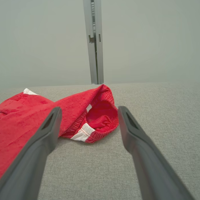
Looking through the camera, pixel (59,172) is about 22.5 cm away.
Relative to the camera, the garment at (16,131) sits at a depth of 25.1 cm.
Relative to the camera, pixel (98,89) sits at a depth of 29.3 cm.
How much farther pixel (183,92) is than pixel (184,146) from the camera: 17.0 cm.
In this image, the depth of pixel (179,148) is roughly 25.9 cm.
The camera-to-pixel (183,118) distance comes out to 32.9 cm.
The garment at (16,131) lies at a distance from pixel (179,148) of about 29.8 cm.
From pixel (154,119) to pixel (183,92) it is 17.3 cm.
